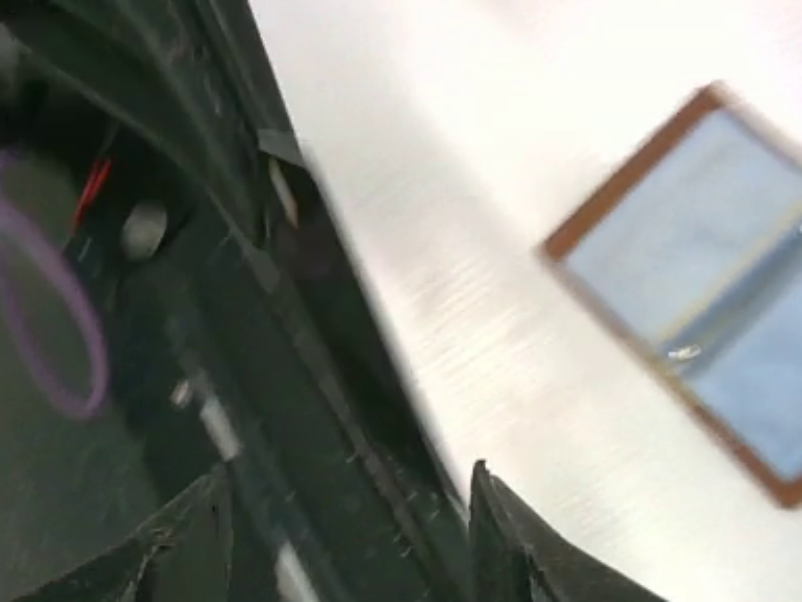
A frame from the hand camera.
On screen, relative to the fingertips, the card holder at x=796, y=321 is higher.
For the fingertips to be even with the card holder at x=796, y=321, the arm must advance 0.15m.
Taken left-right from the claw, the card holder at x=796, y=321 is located 0.17m to the right.
